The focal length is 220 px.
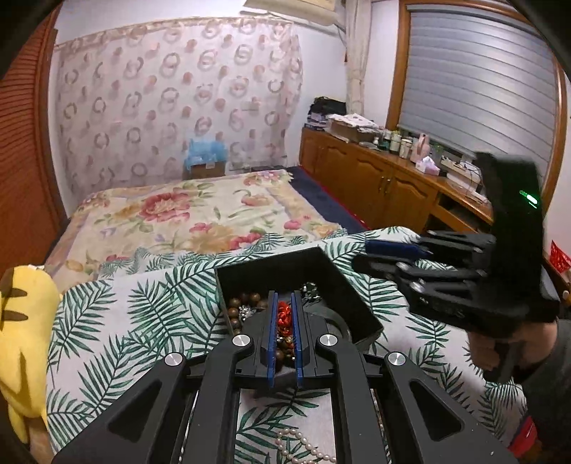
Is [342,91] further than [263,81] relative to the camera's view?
Yes

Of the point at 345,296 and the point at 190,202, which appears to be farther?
the point at 190,202

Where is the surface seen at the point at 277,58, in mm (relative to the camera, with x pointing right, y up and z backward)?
(-76, 1689, -1477)

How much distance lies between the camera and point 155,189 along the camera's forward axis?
3.529ft

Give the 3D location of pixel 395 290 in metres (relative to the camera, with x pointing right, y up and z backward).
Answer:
(0.165, -0.071, -0.294)

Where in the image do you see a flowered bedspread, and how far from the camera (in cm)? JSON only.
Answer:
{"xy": [186, 214], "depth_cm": 92.1}

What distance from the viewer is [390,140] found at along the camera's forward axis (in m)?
1.544

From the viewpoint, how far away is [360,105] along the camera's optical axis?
171.8 cm

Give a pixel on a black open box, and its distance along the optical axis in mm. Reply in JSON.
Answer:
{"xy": [357, 300], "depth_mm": 210}

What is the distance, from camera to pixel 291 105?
1828mm

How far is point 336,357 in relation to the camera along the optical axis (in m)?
0.068

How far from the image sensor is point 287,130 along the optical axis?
77.53 inches

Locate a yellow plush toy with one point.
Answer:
(25, 339)

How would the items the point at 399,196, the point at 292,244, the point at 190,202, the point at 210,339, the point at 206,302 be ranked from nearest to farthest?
the point at 210,339
the point at 206,302
the point at 292,244
the point at 190,202
the point at 399,196

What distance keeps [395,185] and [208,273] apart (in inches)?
54.01

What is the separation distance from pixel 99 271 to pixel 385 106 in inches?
89.23

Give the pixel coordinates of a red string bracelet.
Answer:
(284, 318)

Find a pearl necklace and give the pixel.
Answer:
[303, 446]

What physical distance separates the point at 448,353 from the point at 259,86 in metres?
2.139

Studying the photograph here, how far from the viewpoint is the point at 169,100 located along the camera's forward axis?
1353 mm

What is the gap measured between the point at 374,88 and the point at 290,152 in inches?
43.60

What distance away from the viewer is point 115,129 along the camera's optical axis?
4.046 ft
